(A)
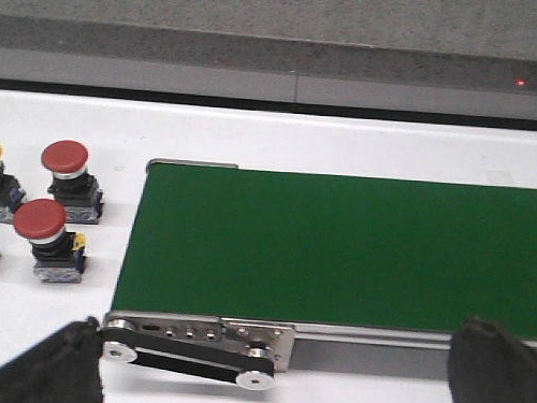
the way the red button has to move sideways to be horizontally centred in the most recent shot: right.
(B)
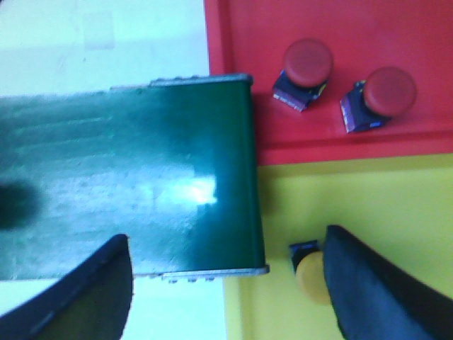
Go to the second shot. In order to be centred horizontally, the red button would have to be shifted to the left.
